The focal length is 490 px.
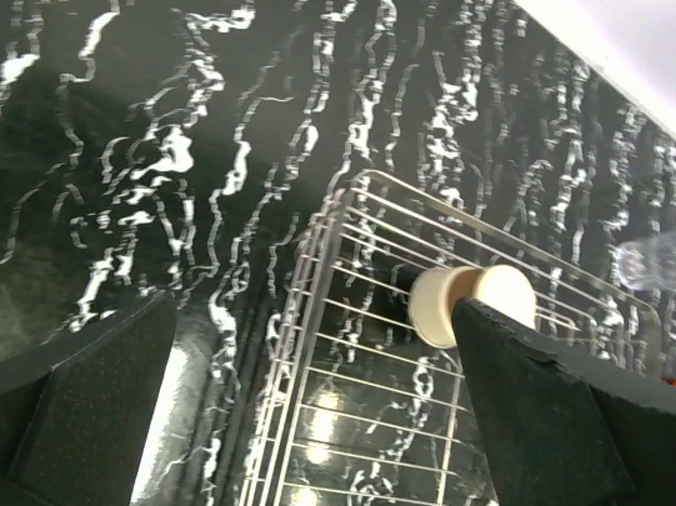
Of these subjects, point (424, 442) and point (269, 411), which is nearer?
point (269, 411)

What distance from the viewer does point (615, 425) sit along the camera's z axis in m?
0.073

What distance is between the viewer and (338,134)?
47.9 cm

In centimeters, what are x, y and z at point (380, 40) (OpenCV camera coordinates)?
(4.6, -23.0, 52.5)

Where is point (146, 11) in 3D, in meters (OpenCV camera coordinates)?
(-0.159, -0.201, 0.395)

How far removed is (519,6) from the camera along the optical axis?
66.6cm

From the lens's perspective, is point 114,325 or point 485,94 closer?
point 114,325

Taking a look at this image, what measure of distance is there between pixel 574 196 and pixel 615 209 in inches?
3.85

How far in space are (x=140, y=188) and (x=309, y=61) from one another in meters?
0.211

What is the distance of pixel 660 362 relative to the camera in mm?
724

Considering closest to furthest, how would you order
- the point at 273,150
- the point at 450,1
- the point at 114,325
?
the point at 114,325 → the point at 273,150 → the point at 450,1

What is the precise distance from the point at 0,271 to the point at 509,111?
1.876 feet

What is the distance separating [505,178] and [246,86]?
33.7 centimetres

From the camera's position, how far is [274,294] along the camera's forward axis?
42.1cm

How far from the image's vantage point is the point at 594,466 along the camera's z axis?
7.8 centimetres

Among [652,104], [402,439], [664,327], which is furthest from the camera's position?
[652,104]

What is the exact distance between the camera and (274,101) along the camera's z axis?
0.447 m

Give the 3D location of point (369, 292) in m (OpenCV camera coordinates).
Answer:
(0.030, 0.038, 0.473)

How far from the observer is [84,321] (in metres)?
0.341

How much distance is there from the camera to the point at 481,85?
601 millimetres

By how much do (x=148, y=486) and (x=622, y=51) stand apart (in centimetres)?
83.7

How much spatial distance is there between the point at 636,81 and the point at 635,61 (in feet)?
0.128

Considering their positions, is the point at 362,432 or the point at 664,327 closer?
the point at 362,432
